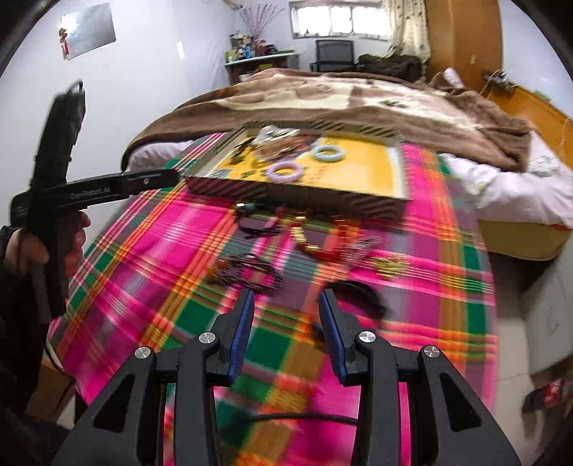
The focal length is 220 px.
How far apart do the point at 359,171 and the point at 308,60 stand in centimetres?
251.4

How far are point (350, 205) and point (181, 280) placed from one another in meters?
0.210

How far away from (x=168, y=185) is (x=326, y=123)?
339 mm

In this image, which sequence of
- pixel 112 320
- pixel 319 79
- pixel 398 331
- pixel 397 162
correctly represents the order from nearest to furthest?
pixel 398 331
pixel 112 320
pixel 397 162
pixel 319 79

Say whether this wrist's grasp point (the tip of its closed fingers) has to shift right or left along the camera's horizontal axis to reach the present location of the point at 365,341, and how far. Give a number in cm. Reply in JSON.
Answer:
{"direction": "right", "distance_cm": 3.0}

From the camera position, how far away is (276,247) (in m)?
0.238

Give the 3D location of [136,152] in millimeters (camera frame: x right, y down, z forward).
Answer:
(-523, -311, 604)

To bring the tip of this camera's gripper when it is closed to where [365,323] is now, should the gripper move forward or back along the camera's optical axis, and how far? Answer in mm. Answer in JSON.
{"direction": "forward", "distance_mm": 41}

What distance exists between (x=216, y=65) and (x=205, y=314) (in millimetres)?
2495

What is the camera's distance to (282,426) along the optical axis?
0.121m

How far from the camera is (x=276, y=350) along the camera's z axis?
16.5 centimetres

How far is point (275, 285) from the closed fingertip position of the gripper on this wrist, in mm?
78

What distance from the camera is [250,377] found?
5.93 inches

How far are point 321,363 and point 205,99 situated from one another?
3.432ft

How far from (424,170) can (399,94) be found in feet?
3.347

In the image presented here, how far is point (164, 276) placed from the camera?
22.6cm

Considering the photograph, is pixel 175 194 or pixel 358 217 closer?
pixel 358 217

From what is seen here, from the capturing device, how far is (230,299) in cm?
20.1

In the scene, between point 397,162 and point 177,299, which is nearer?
point 177,299

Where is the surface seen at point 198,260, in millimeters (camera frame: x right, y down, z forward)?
(-99, 22, 237)

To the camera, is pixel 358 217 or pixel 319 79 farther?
pixel 319 79

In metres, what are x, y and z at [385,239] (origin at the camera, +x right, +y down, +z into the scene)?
(0.112, -0.001, 0.227)

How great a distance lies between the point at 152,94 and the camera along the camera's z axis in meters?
1.158

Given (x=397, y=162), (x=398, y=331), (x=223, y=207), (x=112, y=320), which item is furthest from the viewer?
(x=397, y=162)

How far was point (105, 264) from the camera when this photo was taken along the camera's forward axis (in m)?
0.250

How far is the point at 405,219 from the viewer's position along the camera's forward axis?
0.797 feet

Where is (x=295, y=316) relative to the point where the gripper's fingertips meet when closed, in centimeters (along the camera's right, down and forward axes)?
(0.8, 2.9, 5.4)
